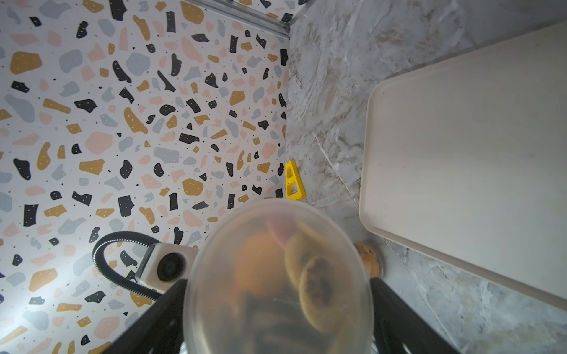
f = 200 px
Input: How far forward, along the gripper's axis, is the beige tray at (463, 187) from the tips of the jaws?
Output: 17.7 centimetres
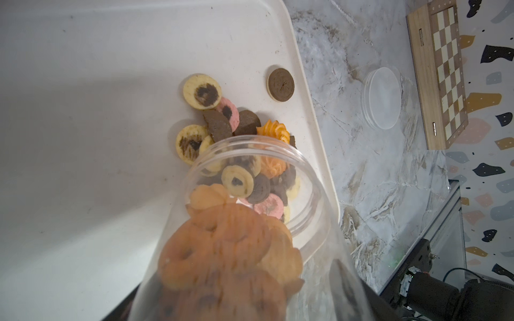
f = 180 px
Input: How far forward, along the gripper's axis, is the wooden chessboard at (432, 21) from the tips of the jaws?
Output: 29.4 centimetres
